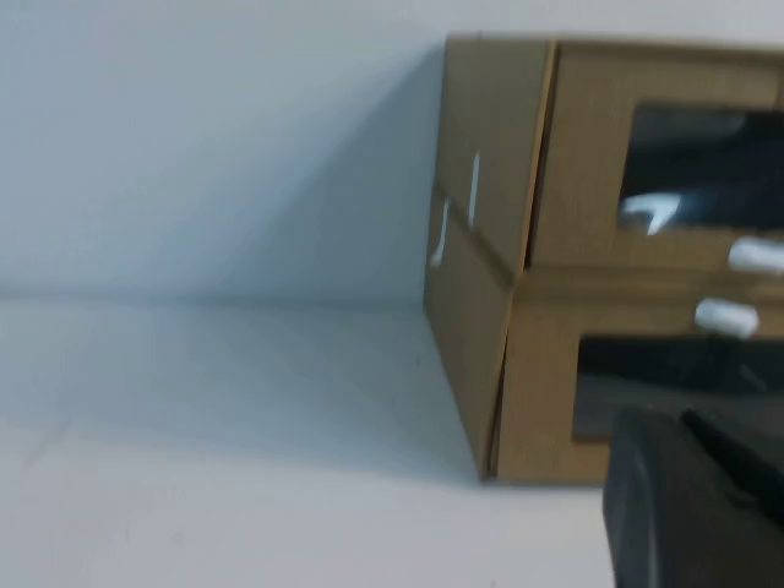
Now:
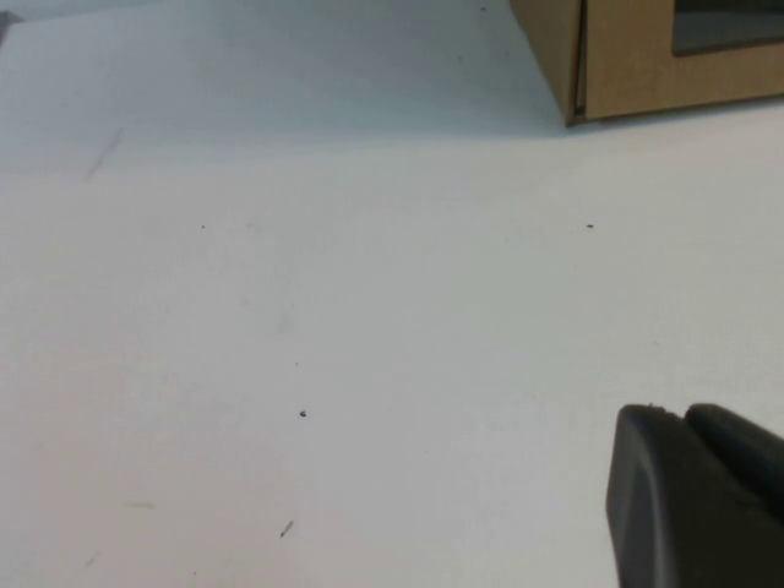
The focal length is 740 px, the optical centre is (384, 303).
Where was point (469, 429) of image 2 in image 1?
out of view
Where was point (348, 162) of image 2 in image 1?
[280, 483]
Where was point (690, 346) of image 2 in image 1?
out of view
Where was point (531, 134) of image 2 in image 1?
[448, 482]
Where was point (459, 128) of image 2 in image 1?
[386, 465]
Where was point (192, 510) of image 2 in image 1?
out of view
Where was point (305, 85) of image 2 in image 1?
[252, 398]
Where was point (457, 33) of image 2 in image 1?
[394, 373]
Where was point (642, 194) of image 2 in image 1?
[542, 561]
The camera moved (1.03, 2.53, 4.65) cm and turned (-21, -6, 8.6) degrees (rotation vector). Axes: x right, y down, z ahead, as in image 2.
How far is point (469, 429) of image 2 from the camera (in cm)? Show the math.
Match in image 1: out of view, so can't triangulate
Depth: about 29.0 cm
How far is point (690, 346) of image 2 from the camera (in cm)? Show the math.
Match in image 1: out of view, so can't triangulate
Depth: about 30.4 cm
